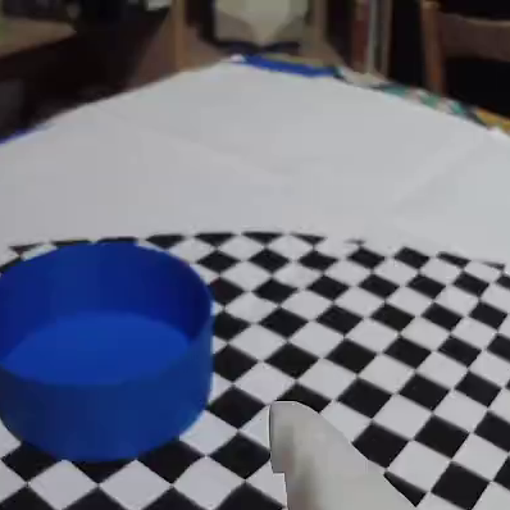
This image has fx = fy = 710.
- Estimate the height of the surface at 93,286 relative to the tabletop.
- 0.7 inches
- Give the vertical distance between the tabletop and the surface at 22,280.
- 1.3 inches
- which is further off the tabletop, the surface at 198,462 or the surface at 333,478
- the surface at 333,478
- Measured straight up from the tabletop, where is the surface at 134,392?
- 1.4 inches
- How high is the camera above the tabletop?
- 8.2 inches
